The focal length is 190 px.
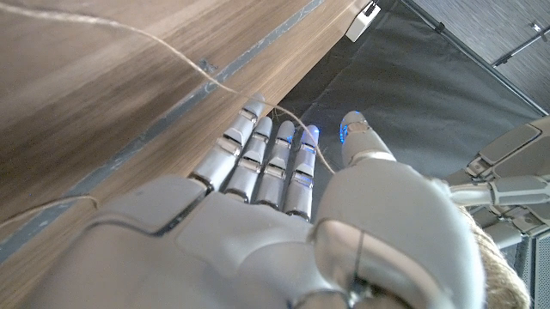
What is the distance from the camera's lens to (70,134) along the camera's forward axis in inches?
4.47

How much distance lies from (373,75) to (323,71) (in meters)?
0.20

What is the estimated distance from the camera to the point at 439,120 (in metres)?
0.68

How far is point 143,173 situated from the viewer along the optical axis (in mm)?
208

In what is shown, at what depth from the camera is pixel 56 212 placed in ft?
0.47

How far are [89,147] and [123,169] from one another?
49mm

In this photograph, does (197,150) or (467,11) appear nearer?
(197,150)

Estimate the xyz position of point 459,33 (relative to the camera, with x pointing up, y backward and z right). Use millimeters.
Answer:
(958, -1553, 1471)

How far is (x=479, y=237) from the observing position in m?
0.14

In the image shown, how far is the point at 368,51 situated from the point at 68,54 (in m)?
0.84

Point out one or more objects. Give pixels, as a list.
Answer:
- twine [320,154]

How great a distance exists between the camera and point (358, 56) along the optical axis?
703 mm

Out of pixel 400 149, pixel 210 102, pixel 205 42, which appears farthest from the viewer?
pixel 400 149

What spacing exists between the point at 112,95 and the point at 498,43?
2.37 metres

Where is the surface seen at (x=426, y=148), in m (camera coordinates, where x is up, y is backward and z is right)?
(0.040, -0.623, 0.483)

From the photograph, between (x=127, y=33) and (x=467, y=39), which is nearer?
(x=127, y=33)

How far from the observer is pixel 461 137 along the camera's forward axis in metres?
0.67

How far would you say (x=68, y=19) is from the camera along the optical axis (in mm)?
81
